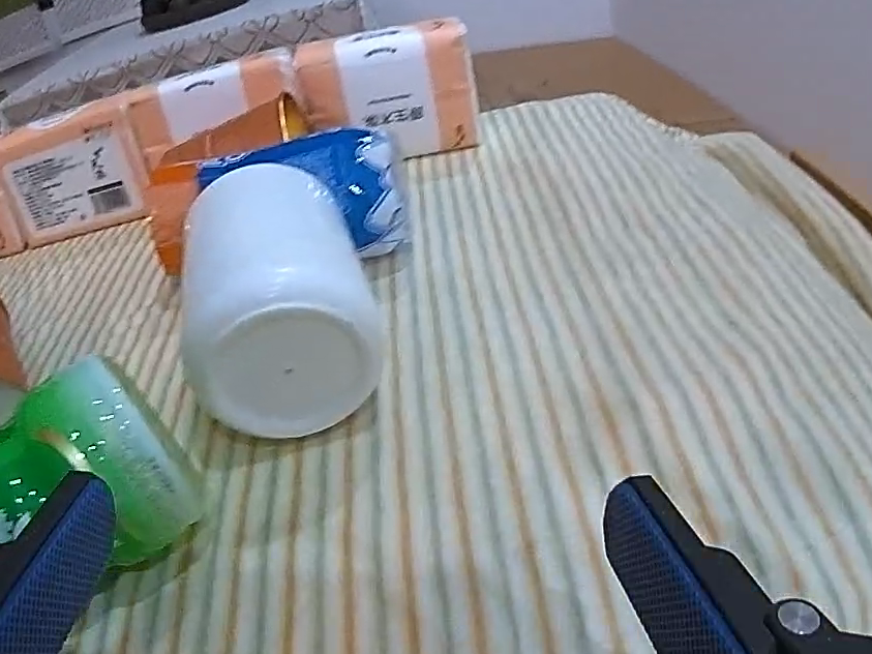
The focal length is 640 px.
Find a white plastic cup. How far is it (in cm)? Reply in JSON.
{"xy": [281, 322], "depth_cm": 20.0}
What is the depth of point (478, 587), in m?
0.171
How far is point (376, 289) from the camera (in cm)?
30.5
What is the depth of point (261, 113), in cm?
36.4
